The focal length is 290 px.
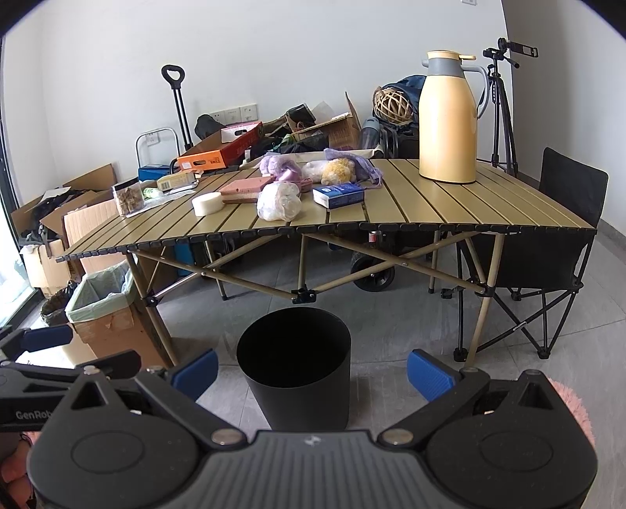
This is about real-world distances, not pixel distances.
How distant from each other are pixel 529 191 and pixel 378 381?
63.5cm

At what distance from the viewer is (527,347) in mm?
743

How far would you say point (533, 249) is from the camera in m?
0.619

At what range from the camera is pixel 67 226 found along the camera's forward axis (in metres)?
0.940

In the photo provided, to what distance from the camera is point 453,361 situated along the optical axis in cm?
76.7

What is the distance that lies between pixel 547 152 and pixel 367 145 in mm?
642

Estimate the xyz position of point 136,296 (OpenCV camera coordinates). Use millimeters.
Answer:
(-482, 38, 680)

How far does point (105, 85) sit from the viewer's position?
109.4 cm

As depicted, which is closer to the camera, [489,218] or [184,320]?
[489,218]

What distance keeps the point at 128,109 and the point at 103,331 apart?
4.514 ft

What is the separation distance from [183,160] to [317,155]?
1.702ft

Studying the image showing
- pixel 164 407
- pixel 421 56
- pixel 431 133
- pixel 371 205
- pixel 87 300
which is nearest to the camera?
pixel 164 407

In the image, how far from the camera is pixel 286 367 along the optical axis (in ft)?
2.210

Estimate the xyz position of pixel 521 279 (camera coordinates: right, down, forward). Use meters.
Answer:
(0.529, -0.007, 0.607)

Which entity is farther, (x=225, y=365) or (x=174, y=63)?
(x=174, y=63)

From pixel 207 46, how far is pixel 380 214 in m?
1.418

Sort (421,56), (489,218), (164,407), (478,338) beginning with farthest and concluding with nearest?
(421,56) > (478,338) > (489,218) > (164,407)

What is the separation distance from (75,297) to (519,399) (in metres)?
0.951

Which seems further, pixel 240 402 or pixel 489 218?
pixel 240 402

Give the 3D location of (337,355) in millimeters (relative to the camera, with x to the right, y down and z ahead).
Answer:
(50, 158, 616)

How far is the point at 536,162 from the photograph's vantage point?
1544 mm

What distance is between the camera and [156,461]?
43mm

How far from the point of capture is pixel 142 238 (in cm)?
48.1
